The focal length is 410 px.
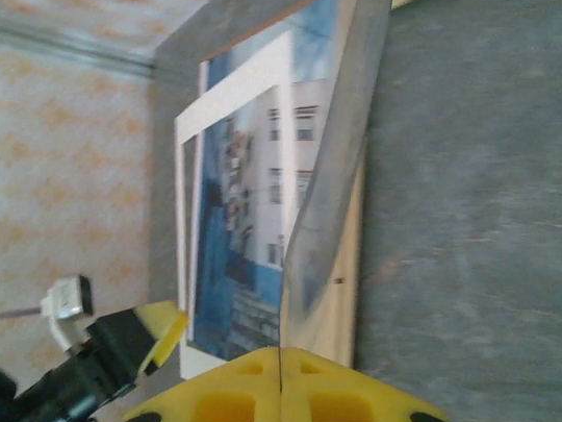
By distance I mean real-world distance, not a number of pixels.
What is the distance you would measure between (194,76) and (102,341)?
0.401 metres

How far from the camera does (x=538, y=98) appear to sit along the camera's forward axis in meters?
0.226

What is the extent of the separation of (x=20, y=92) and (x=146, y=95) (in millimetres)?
218

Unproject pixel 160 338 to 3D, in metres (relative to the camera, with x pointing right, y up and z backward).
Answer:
(-0.110, -0.116, -0.370)

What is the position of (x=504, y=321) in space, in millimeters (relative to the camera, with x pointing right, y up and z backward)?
(132, -65, -237)

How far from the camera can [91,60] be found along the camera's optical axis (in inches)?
29.40

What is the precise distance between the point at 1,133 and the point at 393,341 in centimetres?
70.8

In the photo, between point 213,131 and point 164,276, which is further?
point 164,276

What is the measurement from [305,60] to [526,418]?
0.330 meters

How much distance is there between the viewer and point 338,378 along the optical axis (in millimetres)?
74

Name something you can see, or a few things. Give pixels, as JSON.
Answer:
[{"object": "clear sheet", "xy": [337, 155]}]

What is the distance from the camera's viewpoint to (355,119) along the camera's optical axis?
32.7 centimetres

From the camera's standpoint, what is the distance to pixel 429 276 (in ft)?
0.914

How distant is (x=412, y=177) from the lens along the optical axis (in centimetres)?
29.3

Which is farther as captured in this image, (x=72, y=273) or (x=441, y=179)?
(x=72, y=273)

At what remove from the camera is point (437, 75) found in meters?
0.279

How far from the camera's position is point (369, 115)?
0.326 metres

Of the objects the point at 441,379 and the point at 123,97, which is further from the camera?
the point at 123,97
